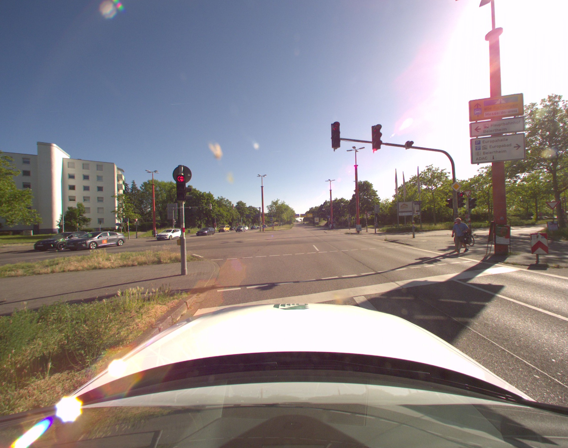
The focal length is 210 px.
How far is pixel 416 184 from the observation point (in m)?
37.6

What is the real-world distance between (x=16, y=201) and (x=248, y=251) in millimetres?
48194

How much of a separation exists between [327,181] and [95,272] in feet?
172

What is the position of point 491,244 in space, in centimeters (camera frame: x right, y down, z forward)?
(979, 103, 1020)

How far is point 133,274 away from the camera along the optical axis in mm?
6994

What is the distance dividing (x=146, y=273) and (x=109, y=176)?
219 feet

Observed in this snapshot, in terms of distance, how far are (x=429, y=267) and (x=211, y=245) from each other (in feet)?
47.4

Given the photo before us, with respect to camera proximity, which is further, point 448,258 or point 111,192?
point 111,192

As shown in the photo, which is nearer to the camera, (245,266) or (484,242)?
(245,266)

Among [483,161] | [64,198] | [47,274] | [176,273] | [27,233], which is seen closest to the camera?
[176,273]

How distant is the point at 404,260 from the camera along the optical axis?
871 cm

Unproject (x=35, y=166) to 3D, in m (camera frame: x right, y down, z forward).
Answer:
(-59.04, -13.10, 49.70)

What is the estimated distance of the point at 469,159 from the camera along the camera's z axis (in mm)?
9775

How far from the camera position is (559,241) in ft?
48.0

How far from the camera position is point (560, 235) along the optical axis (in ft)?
54.0

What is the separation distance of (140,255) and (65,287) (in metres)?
4.32

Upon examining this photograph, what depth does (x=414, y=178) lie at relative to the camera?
124 feet

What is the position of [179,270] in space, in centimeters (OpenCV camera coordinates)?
(-382, 167, 747)

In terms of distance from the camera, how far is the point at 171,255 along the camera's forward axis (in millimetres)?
9911

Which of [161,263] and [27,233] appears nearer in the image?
[161,263]

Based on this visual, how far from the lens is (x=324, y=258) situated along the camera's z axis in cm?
957

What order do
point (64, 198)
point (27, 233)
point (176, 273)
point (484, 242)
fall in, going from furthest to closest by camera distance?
point (64, 198), point (27, 233), point (484, 242), point (176, 273)

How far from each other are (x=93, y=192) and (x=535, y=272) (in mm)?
75769
